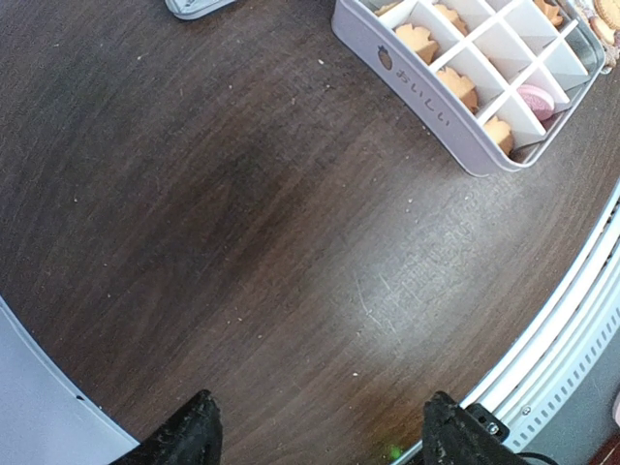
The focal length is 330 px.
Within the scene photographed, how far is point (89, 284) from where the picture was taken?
0.751 ft

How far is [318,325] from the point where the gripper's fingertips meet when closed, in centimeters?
14.9

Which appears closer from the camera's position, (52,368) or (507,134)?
(507,134)

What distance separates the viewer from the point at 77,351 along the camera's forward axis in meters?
0.23

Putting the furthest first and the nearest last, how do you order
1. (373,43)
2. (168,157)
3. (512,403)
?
(512,403) > (168,157) > (373,43)

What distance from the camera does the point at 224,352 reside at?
24.0cm

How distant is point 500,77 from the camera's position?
0.18 m

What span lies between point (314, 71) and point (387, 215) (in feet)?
0.40

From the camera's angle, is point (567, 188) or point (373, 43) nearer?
point (373, 43)

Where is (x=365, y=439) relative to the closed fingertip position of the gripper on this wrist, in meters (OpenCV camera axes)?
(0.041, 0.123, 0.161)

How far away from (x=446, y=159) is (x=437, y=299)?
0.11 metres

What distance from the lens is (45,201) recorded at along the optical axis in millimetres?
220

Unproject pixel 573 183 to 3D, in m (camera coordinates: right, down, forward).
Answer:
(0.245, -0.056, 0.244)

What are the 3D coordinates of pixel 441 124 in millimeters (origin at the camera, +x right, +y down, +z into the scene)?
(87, -84, 211)

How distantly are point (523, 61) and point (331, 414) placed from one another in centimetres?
32.4

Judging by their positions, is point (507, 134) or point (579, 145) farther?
point (579, 145)

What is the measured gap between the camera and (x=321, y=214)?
234 mm

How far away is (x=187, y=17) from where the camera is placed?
0.681 feet

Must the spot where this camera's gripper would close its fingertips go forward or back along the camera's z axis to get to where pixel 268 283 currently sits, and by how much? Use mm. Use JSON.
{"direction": "forward", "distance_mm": 144}

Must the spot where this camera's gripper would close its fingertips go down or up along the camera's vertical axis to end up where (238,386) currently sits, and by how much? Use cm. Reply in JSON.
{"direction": "down", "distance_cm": 6.4}

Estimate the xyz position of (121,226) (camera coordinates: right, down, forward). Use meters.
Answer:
(-0.156, -0.013, 0.227)

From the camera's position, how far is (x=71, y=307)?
230 mm

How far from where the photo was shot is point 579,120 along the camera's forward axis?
239 millimetres

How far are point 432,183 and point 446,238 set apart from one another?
0.04 metres

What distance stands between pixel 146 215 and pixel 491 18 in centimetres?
29.9

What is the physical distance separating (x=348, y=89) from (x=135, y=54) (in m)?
0.18

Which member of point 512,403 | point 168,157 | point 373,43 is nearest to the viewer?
point 373,43
